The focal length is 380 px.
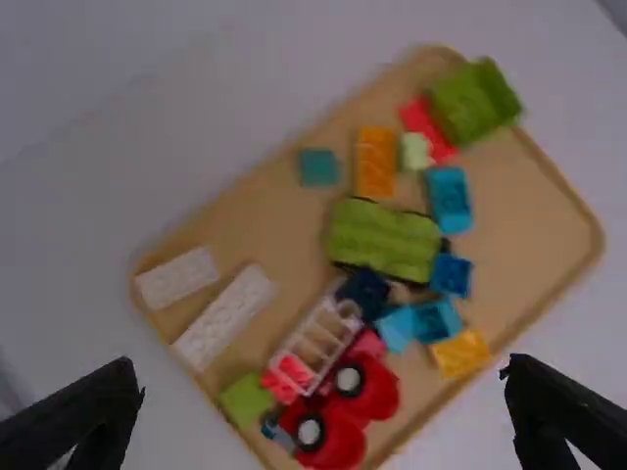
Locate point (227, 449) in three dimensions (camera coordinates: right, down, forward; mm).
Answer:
(-81, 182, 328)

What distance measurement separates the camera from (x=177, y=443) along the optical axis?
0.325 m

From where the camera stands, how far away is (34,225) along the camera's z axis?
0.340m

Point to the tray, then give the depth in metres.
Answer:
(533, 224), 0.374 metres

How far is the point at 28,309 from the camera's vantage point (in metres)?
0.330

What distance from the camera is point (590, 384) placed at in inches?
14.21

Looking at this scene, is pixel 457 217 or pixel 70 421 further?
pixel 457 217

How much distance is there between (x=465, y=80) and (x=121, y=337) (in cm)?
38.2

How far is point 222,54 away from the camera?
1.230 feet

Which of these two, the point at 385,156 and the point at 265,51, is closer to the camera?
the point at 385,156

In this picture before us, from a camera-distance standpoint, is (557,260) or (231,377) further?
(557,260)

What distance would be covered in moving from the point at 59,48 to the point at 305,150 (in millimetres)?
201

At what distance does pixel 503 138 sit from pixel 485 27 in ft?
0.410

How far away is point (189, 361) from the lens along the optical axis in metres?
0.324

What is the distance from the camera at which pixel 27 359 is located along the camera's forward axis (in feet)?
1.064

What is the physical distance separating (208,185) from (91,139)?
11.8cm

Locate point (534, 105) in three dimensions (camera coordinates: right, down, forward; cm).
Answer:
(22.1, -13.9, 39.5)

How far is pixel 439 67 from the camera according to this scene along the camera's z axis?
389 millimetres
